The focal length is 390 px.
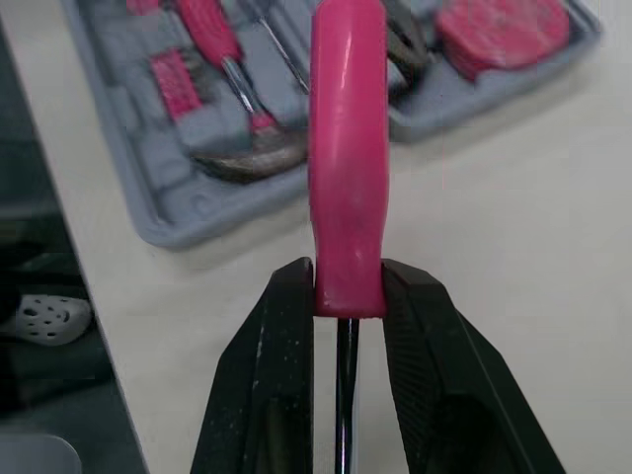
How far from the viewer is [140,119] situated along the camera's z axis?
200 mm

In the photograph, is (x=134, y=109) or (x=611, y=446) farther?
(x=134, y=109)

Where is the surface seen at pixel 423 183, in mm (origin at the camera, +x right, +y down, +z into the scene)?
(51, -28, 190)

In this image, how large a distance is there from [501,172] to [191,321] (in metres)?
0.163

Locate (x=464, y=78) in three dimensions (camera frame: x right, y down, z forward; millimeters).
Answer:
(77, -85, 202)

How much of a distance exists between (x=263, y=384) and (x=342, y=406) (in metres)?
0.043

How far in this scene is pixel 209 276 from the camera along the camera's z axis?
183mm

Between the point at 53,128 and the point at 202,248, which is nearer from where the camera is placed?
the point at 202,248

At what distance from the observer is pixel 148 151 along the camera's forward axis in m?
0.196

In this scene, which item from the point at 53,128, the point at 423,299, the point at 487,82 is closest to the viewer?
the point at 423,299

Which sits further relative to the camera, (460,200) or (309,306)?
(460,200)

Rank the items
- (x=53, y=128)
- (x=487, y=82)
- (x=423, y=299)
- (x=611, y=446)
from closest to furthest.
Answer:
(x=423, y=299), (x=611, y=446), (x=487, y=82), (x=53, y=128)

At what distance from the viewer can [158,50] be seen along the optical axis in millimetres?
208

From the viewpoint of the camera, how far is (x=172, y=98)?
0.645 ft

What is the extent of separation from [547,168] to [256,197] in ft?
0.463

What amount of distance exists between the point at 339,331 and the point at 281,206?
10.2cm

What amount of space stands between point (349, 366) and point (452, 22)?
18.6 cm

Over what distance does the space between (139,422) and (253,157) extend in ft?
0.411

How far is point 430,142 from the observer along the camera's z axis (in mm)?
197

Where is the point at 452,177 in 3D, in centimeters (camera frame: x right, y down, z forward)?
(6.6, -3.1, 19.0)

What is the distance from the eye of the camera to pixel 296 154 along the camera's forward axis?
0.178m

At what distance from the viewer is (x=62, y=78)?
235mm

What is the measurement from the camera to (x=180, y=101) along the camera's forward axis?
19.5 cm
